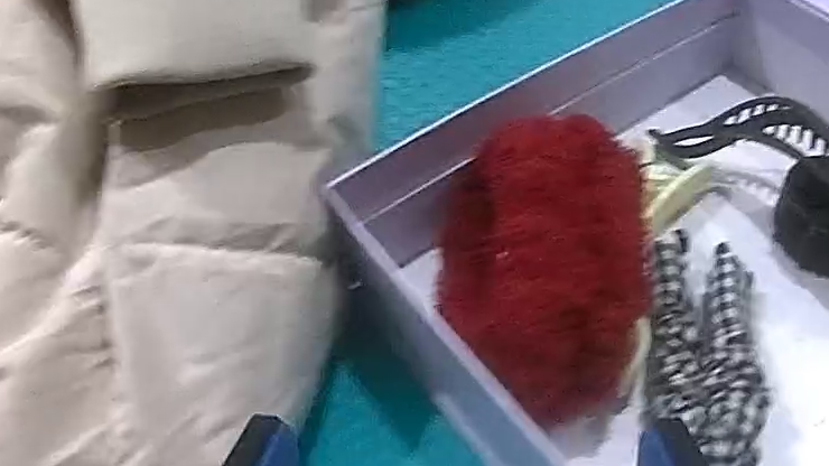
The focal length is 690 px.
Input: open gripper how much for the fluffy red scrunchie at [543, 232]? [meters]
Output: 0.068 meters
